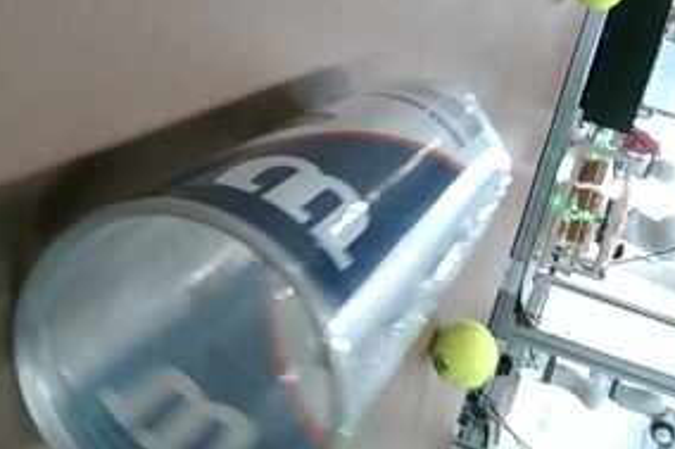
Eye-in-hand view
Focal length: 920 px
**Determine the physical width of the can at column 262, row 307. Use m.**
0.069

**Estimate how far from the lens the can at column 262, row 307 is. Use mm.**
240

